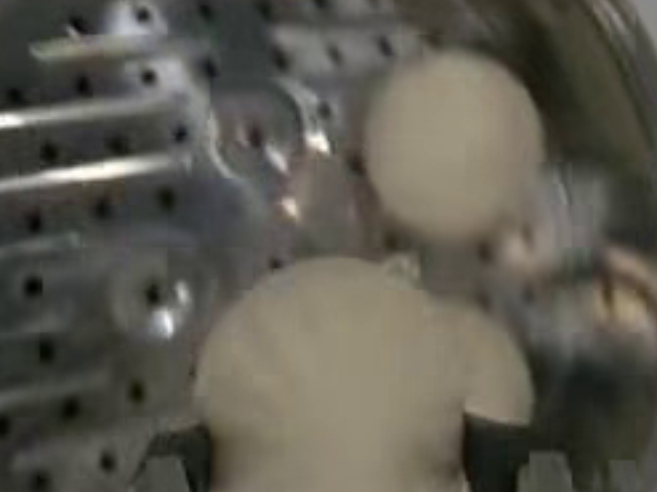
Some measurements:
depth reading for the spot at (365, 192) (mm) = 362
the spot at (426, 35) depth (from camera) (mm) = 377
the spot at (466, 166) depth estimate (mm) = 338
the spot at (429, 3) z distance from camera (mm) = 377
